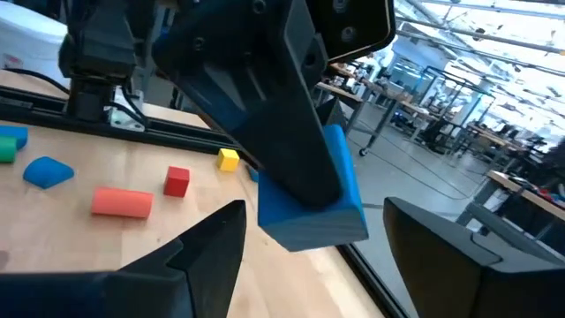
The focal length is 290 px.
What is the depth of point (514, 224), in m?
2.15
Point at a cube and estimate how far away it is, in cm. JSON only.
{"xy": [228, 158], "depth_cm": 50.5}
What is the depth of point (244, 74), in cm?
10.4
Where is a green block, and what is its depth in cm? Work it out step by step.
Location: (9, 141)
Opposite edges: (8, 137), (8, 162)
Apparent size = 162 − 137 = 25 px
Real size ≈ 2.8 cm
Depth = focal length × real size ÷ apparent size = 290 × 2.8 ÷ 25 = 32.5 cm
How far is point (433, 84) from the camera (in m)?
4.89
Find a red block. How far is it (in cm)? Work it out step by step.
Location: (177, 180)
Opposite edges: (174, 196), (179, 167)
Apparent size = √((179 − 174)² + (196 − 167)²) = 29 px
Real size ≈ 4.1 cm
Depth = focal length × real size ÷ apparent size = 290 × 4.1 ÷ 29 = 41.0 cm
